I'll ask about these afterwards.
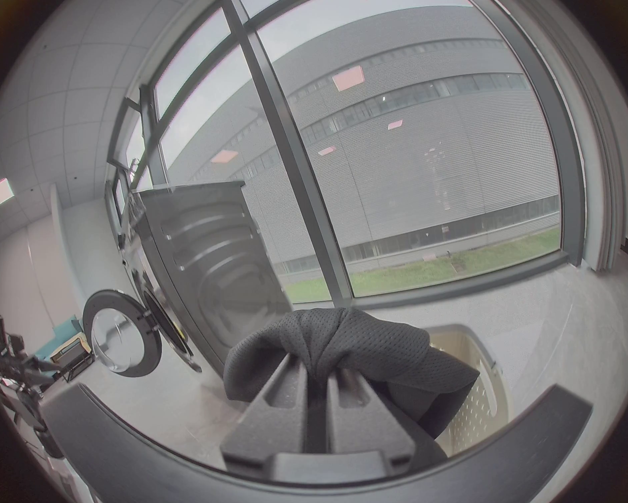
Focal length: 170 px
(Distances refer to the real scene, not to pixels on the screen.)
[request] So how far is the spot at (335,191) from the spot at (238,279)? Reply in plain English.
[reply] Around 63.5 centimeters, point to point.
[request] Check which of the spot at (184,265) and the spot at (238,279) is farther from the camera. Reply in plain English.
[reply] The spot at (238,279), by depth.
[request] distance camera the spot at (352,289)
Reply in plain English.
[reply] Roughly 103.4 centimeters.
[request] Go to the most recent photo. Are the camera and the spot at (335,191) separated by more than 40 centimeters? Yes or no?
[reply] yes
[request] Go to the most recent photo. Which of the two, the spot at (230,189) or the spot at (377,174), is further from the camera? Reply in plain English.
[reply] The spot at (377,174) lies farther out.
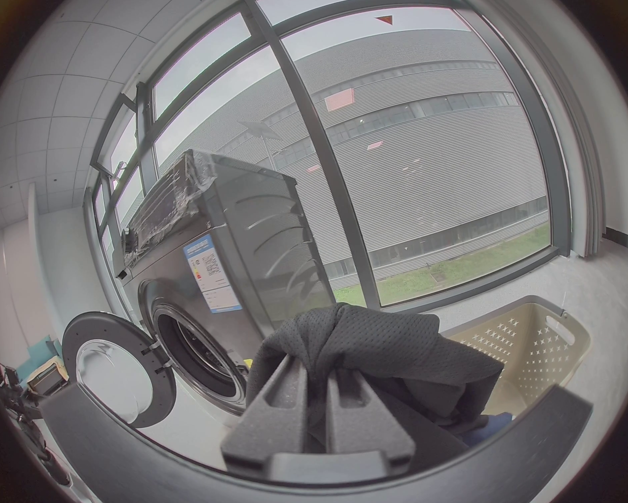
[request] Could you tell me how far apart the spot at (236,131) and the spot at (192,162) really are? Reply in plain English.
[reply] I'd say 98.3 centimeters.
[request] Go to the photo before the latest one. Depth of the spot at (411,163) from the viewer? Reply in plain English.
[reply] That's 69.1 centimeters.
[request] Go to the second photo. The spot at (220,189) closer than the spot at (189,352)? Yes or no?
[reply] yes
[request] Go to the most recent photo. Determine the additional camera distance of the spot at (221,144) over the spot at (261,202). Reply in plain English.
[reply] The spot at (221,144) is 60.7 centimeters farther back.
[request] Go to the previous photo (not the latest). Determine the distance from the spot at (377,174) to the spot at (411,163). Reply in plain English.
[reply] Approximately 16.8 centimeters.
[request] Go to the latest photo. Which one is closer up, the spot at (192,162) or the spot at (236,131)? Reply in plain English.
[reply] Looks like the spot at (192,162).
